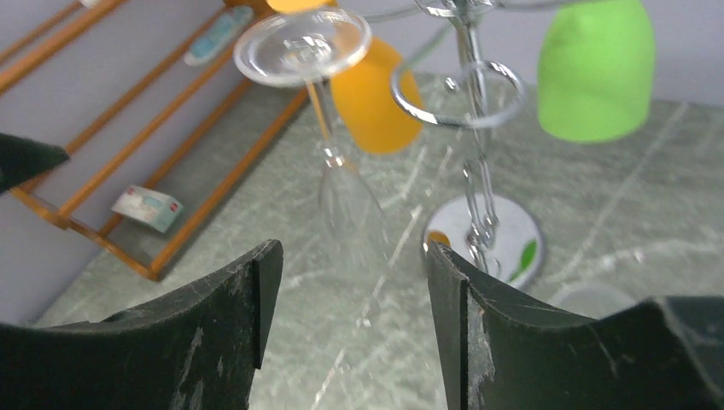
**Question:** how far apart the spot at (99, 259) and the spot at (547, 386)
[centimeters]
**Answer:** 77.4 cm

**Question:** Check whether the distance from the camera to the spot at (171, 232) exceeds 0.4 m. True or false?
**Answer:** true

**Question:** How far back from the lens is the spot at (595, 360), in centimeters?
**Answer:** 4.6 cm

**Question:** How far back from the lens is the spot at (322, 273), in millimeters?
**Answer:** 504 mm

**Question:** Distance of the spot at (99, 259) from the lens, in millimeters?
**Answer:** 643 mm

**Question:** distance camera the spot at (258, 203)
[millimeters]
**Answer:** 611 mm

